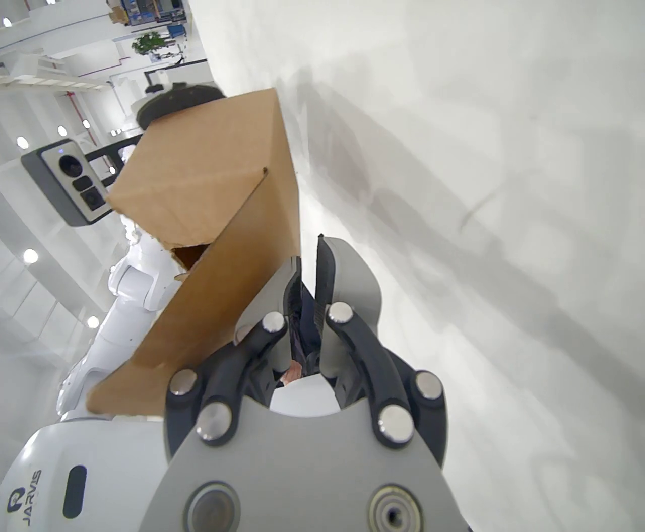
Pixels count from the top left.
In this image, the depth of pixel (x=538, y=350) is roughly 0.08 metres.
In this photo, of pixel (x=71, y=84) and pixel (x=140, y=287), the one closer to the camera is pixel (x=140, y=287).
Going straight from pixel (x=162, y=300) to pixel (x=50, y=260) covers 5.86 metres.
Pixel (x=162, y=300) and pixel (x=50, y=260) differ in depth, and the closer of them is pixel (x=162, y=300).
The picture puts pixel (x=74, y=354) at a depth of 4.05 metres.
